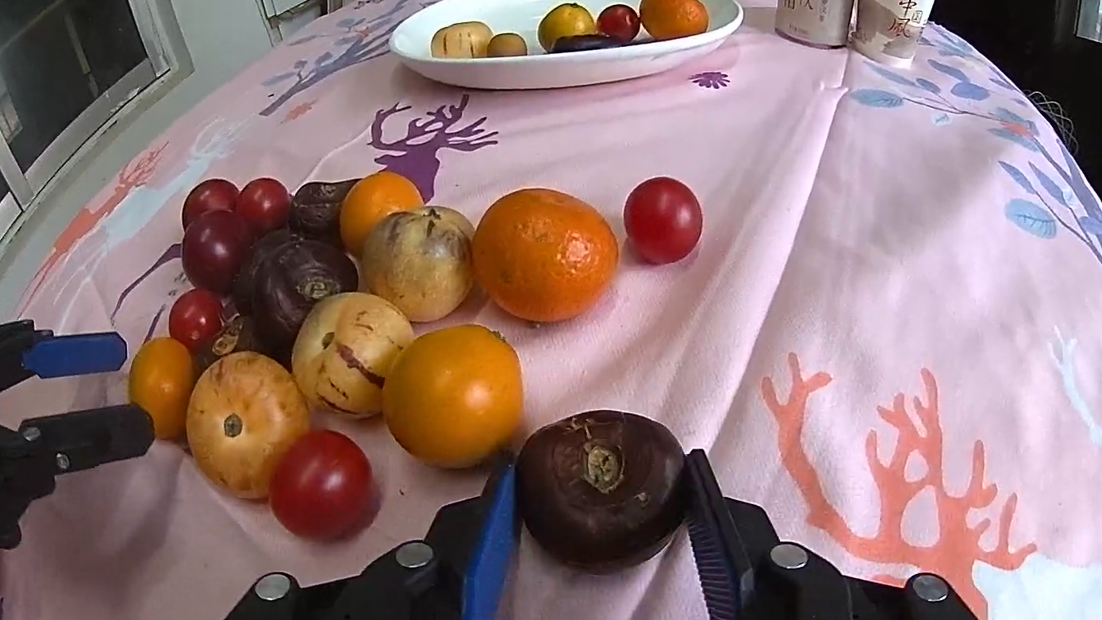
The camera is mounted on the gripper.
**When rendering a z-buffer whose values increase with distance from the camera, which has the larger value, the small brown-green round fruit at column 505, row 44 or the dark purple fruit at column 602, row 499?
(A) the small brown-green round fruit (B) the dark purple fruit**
A

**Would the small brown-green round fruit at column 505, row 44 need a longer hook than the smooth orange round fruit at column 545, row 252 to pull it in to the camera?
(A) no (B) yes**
B

